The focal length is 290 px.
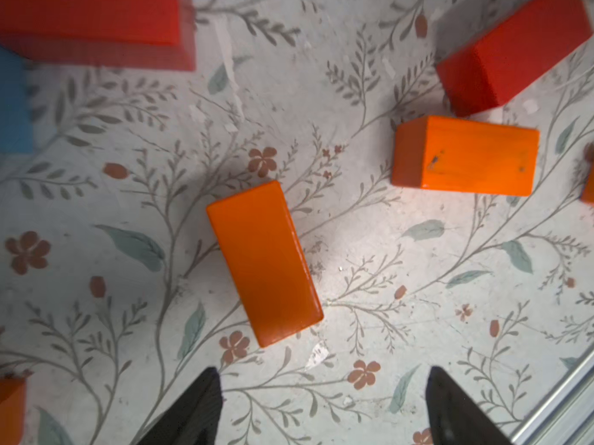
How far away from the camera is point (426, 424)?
0.562 feet

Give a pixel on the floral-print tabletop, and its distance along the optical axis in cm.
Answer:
(400, 316), 15.8 cm

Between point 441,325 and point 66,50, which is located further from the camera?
point 441,325

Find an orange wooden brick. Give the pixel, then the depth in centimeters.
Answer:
[263, 263], 11.4 centimeters

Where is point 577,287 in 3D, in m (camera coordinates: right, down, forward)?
(0.183, 0.040, 0.174)

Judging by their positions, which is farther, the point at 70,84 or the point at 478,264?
the point at 478,264

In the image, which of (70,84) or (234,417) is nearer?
(70,84)

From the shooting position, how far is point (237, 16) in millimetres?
126

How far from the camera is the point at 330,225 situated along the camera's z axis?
0.477 feet

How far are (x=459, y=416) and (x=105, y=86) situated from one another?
0.535ft

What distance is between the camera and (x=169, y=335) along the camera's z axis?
14.3cm

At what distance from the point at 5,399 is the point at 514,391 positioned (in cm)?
26.5

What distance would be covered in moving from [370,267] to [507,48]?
113 millimetres

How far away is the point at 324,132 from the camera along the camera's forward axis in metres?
0.138

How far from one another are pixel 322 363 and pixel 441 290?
0.077 meters

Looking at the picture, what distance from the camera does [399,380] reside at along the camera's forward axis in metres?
0.164

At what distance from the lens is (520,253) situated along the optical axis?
0.538 ft

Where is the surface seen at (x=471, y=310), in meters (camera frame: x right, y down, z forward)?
(0.104, 0.049, 0.165)

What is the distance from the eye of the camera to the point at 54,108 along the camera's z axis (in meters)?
0.124
